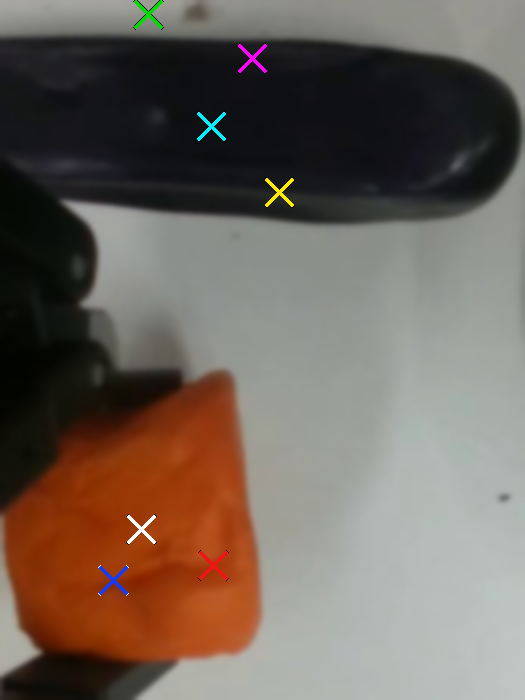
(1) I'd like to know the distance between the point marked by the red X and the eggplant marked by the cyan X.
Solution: I get 107 mm.
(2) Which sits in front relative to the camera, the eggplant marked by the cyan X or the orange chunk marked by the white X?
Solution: The orange chunk, I think.
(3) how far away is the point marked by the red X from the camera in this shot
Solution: 153 mm, roughly.
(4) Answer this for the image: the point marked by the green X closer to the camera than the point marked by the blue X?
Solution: No
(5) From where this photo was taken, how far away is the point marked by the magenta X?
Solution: Looks like 216 mm.
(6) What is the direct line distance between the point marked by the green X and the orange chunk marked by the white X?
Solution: It's about 156 mm.
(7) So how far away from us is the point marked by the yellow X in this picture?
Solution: Approximately 218 mm.
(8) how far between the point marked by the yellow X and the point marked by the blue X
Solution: Best guess: 105 mm.
